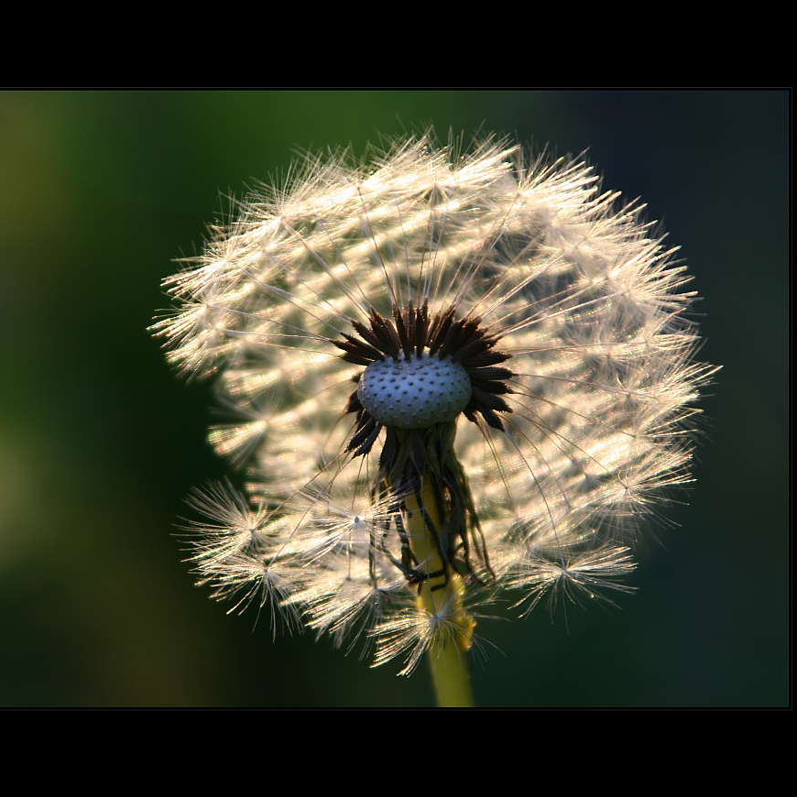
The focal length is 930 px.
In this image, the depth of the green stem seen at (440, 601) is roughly 0.073 m.
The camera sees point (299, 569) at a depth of 0.076 m.
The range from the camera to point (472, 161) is 0.079 m.
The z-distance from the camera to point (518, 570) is 0.078 m.
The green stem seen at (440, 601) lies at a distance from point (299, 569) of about 0.012 m.
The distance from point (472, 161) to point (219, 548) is 0.039 m.
